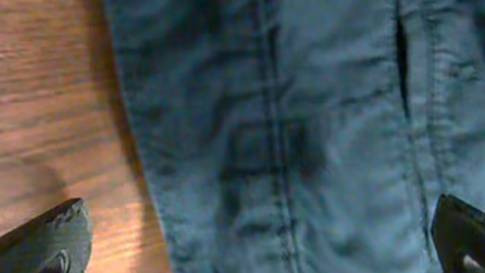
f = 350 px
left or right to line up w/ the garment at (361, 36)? right
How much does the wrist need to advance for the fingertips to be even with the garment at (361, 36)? ~2.6 inches
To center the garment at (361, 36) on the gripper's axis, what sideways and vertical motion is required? right: 1.6 inches, up: 1.2 inches
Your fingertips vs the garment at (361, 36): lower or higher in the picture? lower
